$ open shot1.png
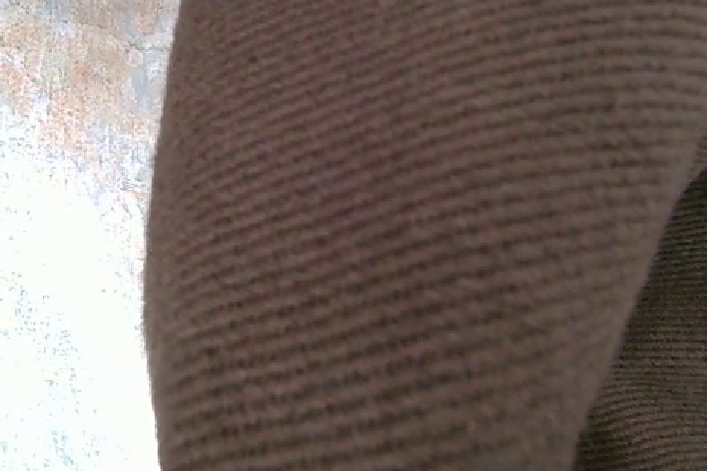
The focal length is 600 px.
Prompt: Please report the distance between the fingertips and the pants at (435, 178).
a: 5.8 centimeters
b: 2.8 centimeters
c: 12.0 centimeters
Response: a

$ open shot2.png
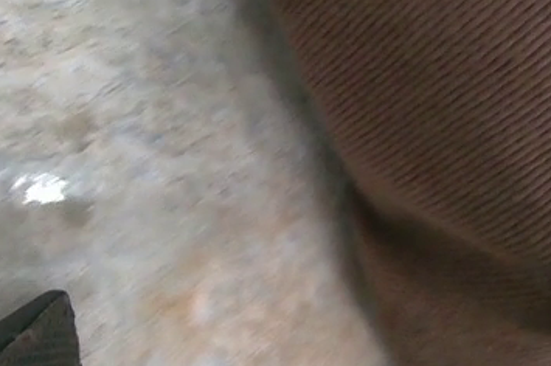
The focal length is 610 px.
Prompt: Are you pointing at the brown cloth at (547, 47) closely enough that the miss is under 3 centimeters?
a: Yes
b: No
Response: b

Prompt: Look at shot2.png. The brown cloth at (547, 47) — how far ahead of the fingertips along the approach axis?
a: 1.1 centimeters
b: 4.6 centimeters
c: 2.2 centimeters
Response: a

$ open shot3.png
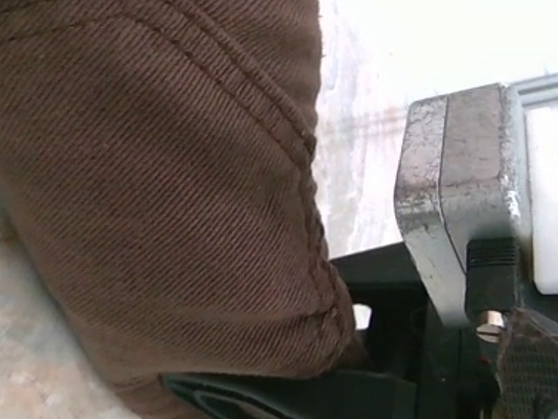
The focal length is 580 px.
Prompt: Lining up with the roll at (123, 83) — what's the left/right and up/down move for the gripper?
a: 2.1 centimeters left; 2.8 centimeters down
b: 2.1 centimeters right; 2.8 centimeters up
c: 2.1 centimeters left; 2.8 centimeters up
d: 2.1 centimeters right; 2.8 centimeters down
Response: c

